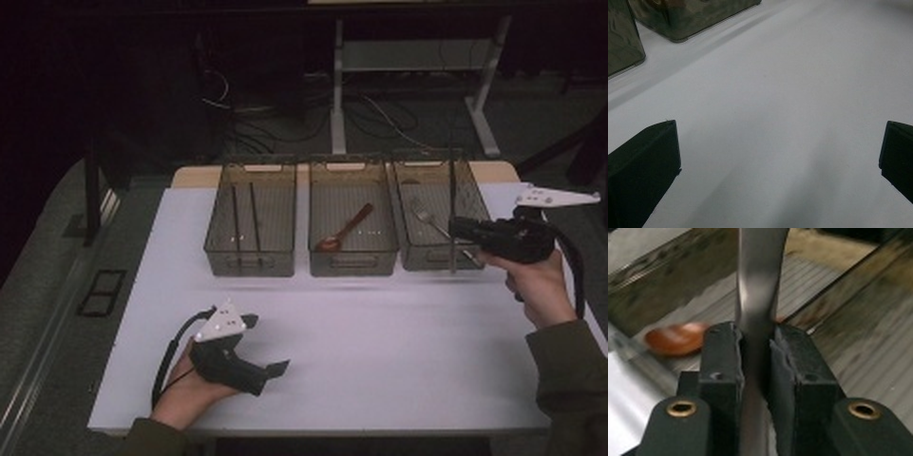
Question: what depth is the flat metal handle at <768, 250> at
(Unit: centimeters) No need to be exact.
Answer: 9 cm

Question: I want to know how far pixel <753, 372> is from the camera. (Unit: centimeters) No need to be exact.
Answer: 10 cm

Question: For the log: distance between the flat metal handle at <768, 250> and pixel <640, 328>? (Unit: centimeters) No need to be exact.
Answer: 30 cm

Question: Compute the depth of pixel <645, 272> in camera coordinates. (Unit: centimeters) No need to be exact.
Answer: 34 cm

